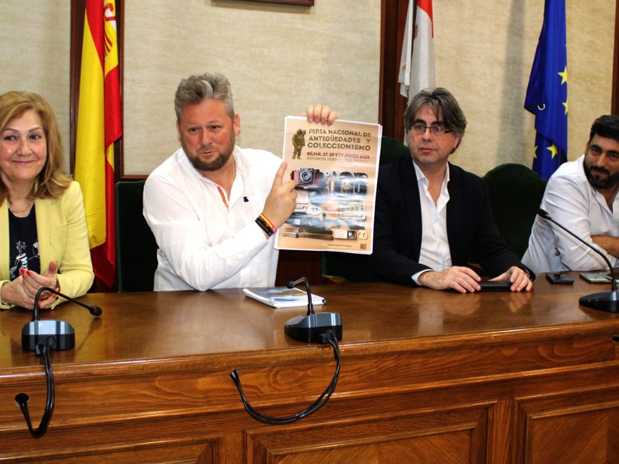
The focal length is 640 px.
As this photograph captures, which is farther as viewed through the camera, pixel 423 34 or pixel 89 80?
pixel 423 34

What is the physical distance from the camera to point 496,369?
1641 mm

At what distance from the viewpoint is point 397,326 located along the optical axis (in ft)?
5.46

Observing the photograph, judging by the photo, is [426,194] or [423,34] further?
[423,34]

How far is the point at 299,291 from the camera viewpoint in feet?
6.66

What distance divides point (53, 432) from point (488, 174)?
9.52 ft

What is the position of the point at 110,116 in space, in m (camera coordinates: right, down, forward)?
(-1.00, -0.58, 3.19)

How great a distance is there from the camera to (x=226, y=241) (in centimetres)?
222

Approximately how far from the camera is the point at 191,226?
90.3 inches

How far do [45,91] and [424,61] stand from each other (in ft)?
6.81

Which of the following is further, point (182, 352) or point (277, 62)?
point (277, 62)

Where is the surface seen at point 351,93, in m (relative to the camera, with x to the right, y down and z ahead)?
(0.26, -0.84, 3.86)

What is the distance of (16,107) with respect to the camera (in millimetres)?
2083

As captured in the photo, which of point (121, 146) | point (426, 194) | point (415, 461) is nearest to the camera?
point (415, 461)

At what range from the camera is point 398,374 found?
1.53 m

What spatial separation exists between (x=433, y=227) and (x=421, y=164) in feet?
0.91

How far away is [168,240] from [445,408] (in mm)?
1172

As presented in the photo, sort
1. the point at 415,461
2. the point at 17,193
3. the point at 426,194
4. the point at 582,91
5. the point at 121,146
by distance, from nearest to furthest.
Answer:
1. the point at 415,461
2. the point at 17,193
3. the point at 426,194
4. the point at 121,146
5. the point at 582,91

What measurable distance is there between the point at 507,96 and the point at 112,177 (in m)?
2.71

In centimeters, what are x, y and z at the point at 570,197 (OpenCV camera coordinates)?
(124, -16, 302)

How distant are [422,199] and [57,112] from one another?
1.96 metres

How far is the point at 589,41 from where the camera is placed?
460 cm

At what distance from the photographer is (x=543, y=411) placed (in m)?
1.71
